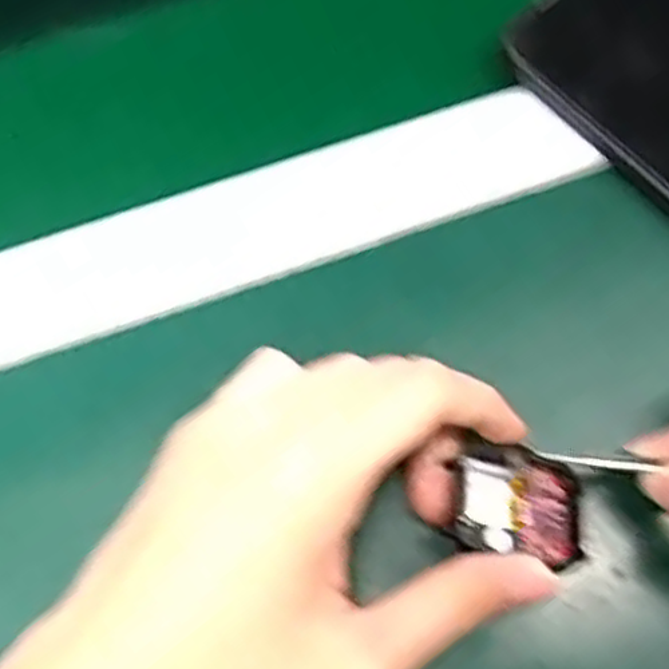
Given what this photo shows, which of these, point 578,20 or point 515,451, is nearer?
point 515,451

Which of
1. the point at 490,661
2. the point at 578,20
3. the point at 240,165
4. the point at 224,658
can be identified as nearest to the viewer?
the point at 224,658

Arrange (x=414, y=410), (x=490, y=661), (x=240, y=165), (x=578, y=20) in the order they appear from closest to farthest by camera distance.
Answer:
(x=414, y=410)
(x=490, y=661)
(x=578, y=20)
(x=240, y=165)

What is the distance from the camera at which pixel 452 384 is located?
274 millimetres

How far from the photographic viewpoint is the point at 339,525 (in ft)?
0.822

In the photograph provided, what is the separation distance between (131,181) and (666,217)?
639mm

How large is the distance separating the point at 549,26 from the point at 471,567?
215 mm

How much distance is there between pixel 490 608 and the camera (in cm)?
26.6

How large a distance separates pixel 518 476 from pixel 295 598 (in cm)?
9.1

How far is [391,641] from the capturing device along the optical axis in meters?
0.255

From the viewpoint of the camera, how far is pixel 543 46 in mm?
355

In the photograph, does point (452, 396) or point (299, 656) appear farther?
point (452, 396)

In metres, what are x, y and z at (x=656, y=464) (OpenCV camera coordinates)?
(0.097, 0.039, 0.273)

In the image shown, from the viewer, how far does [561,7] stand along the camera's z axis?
13.95 inches

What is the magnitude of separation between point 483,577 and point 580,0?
0.745 feet

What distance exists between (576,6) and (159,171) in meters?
0.574

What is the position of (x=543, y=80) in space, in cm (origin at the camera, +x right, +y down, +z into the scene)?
(8.0, -9.6, 34.0)

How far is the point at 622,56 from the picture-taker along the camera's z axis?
367 mm

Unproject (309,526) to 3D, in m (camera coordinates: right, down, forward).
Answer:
(-0.007, 0.052, 0.246)

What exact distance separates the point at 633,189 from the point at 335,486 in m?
0.169

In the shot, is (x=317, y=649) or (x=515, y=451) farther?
(x=515, y=451)

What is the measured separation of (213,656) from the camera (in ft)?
0.780

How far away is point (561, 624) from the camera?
0.293 m
